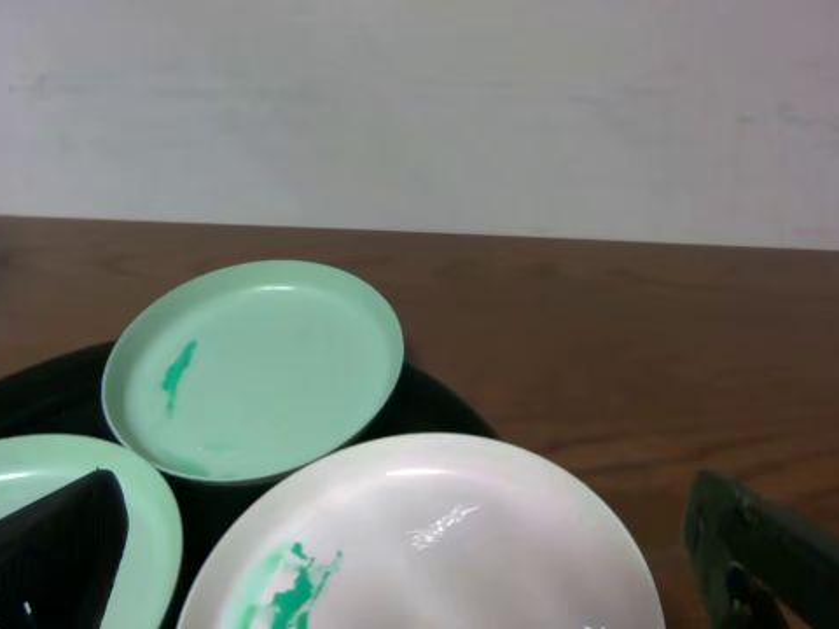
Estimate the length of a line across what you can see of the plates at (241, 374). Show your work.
Physical span ≈ 18.1 cm
Opposite edges: (108, 419), (397, 322)
Span in pixels = √((397 - 108)² + (419 - 322)²) = 305 px
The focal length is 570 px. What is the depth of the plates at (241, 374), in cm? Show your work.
Distance from the camera = focal length · physical span / span in pixels = 570 · 18.1 / 305 = 33.8 cm
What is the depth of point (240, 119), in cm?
56.8
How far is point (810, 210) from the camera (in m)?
0.563
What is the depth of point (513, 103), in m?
0.537
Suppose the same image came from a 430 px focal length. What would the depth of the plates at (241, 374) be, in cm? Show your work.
Distance from the camera = focal length · physical span / span in pixels = 430 · 18.1 / 305 = 25.5 cm
